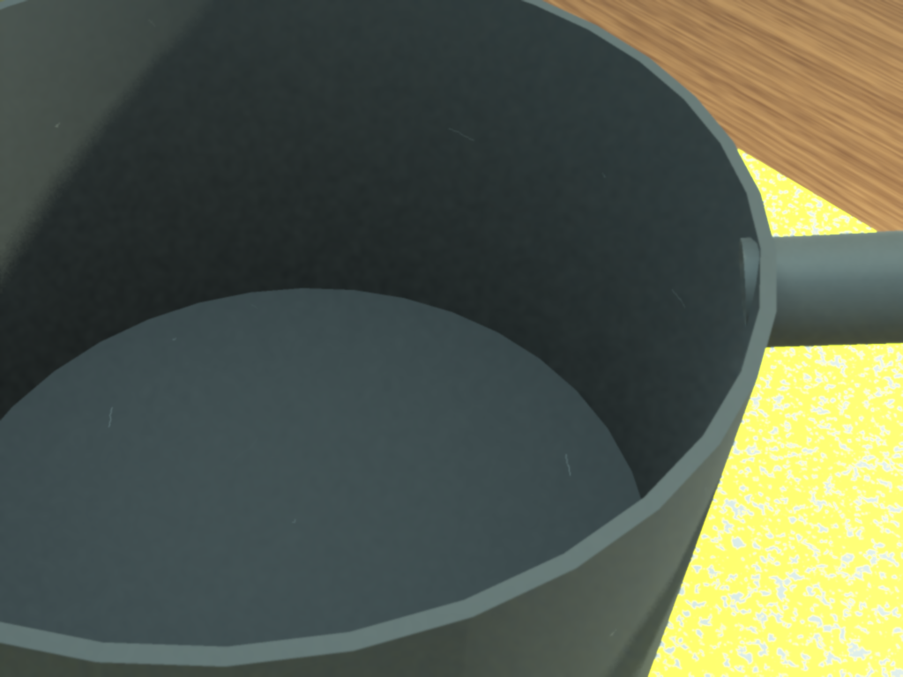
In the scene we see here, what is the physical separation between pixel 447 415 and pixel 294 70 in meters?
0.105

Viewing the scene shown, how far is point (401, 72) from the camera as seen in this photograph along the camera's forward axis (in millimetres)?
315

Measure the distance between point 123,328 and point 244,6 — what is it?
109 millimetres

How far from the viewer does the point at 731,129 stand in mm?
1627

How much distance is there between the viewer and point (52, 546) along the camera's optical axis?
302mm

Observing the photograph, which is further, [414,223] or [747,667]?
[414,223]

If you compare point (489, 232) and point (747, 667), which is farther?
point (489, 232)

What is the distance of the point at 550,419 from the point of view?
0.338 m

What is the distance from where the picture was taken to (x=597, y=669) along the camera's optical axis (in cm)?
21.2

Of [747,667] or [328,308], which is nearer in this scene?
[747,667]

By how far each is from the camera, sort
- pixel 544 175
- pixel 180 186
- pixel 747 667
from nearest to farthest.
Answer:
pixel 747 667 < pixel 544 175 < pixel 180 186

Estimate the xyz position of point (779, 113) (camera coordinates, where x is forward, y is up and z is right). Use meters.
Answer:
(1.658, 0.319, 0.463)

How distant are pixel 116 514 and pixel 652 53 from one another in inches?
61.90

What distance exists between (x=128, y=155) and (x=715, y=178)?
0.162m

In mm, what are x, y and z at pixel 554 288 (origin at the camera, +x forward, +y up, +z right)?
(333, 14, 29)

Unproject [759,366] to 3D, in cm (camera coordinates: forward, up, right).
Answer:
(20.2, -0.5, 5.3)

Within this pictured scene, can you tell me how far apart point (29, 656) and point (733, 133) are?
156.0 centimetres

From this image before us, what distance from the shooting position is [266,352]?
0.353 metres

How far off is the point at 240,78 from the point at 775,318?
0.547ft

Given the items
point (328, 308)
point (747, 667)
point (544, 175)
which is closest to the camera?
point (747, 667)

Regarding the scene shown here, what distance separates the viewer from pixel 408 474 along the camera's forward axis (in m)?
0.322

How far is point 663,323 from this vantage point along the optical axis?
11.39 inches

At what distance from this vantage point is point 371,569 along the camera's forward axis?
0.986ft
